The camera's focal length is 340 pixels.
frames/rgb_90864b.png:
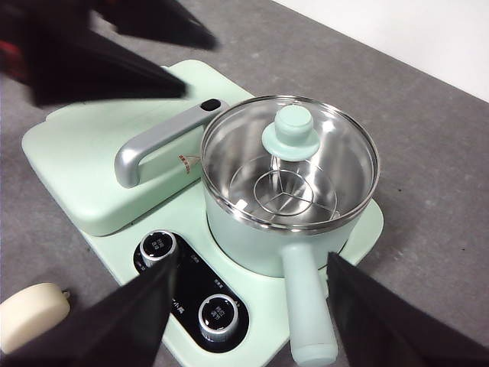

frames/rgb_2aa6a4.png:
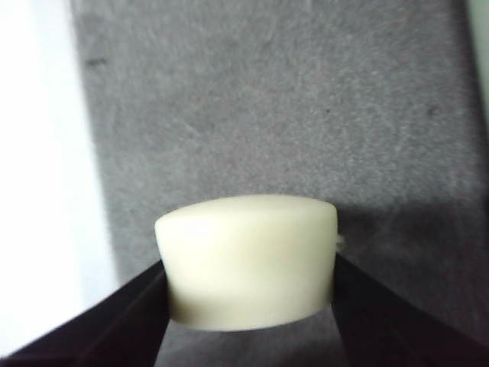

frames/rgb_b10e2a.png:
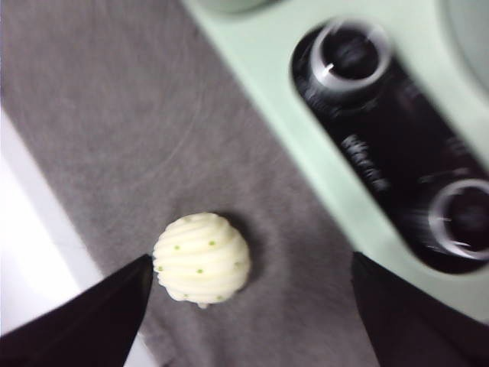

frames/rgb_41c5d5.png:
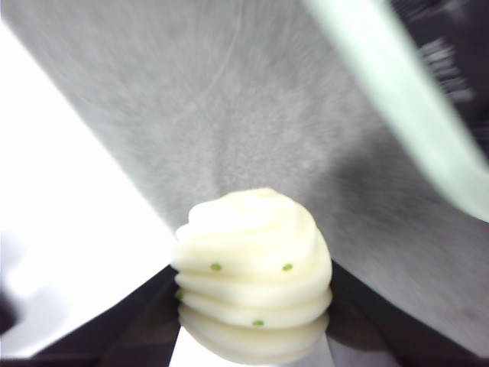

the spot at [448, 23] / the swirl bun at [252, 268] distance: 137 mm
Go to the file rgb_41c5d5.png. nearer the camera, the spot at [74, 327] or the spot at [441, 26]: The spot at [441, 26]
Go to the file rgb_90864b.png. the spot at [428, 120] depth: 576 mm
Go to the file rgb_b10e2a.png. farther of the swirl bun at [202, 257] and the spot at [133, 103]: The spot at [133, 103]
